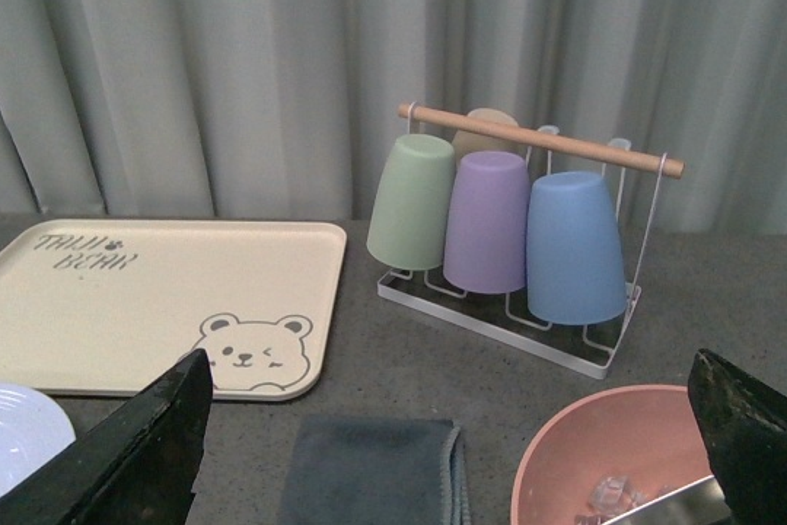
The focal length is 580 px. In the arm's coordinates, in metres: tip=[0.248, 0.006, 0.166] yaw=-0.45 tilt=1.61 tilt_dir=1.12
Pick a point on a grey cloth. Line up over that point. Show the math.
Grey cloth: at (369, 498)
Spot straight below the gripper: below the image
Offset right in the image ≈ -0.029 m
Offset up in the image ≈ 0.179 m
Image right, in the arm's axes = (cos(yaw), sin(yaw)) = (cos(-0.45), sin(-0.45)) = (0.900, -0.435)
Image up, in the arm's axes = (-sin(yaw), cos(yaw)) = (0.435, 0.900)
Move = offset right × image right + offset up × image up = -0.029 × (0.900, -0.435) + 0.179 × (0.435, 0.900) = (0.052, 0.174) m
New position = tip + move = (0.248, 0.006) + (0.052, 0.174) = (0.300, 0.180) m
Length of the move = √(0.052² + 0.174²) = 0.182 m
Lined up already (within 0.02 m)? 0.182 ≥ 0.02, so no
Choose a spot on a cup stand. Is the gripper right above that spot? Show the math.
Cup stand: at (507, 334)
Spot straight below the gripper: below the image
Offset right in the image ≈ 0.091 m
Offset up in the image ≈ 0.346 m
Image right, in the arm's axes = (cos(yaw), sin(yaw)) = (cos(-0.45), sin(-0.45)) = (0.900, -0.435)
Image up, in the arm's axes = (-sin(yaw), cos(yaw)) = (0.435, 0.900)
Move = offset right × image right + offset up × image up = 0.091 × (0.900, -0.435) + 0.346 × (0.435, 0.900) = (0.232, 0.272) m
New position = tip + move = (0.248, 0.006) + (0.232, 0.272) = (0.480, 0.278) m
Length of the move = √(0.232² + 0.272²) = 0.358 m
Lined up (within 0.02 m)? 0.358 ≥ 0.02, so no
